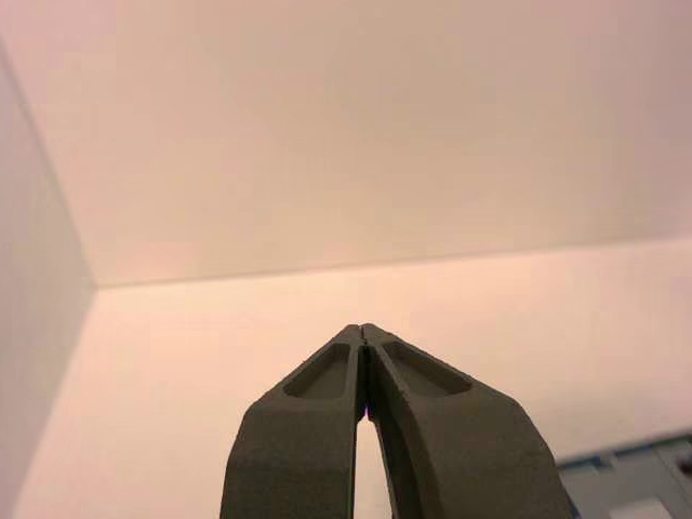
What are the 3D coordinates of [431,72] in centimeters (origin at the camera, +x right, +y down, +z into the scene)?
(10.1, -22.2, 56.0)

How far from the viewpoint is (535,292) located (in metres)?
0.699

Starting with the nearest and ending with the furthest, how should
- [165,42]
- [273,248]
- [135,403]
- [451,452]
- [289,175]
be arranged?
[451,452], [165,42], [135,403], [289,175], [273,248]

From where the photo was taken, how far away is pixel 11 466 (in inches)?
18.20

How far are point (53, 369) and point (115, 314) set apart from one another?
0.380 ft

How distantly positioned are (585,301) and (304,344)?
0.412 m

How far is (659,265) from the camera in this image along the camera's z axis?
74.7 cm

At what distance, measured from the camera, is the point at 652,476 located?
1.359 ft

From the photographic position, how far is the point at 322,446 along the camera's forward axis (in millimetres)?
73

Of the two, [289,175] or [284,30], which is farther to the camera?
[289,175]

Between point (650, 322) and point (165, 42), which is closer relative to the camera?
point (165, 42)

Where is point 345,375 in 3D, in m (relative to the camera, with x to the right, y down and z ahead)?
(0.000, 0.025, 0.100)

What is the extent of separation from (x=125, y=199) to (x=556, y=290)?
620 mm

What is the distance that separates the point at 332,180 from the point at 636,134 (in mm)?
426

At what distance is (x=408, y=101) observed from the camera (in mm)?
577

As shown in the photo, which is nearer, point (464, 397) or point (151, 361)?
point (464, 397)

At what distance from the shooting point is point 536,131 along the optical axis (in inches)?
24.81

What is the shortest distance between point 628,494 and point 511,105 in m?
0.445

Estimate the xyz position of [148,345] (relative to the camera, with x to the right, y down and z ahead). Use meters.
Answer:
(-0.263, 0.115, 0.612)

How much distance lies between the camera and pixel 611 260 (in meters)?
0.757

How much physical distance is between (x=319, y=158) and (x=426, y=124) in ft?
0.468

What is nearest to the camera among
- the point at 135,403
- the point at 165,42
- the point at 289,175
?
the point at 165,42

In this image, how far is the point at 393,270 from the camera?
72.8 cm
